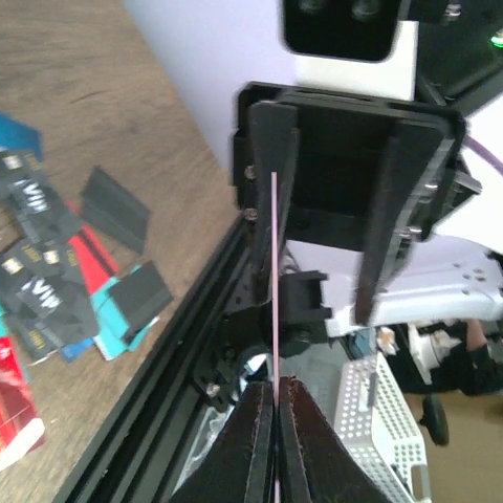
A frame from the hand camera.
Where would the black cover near (109, 206) land, bottom or top, once the image is given a quarter-turn counterclockwise?
A. bottom B. top
Answer: A
Which half of the picture would contain the black cover near (109, 206), right or left, after a flip that keeps the left and right edges where they are?
A. right B. left
Answer: B
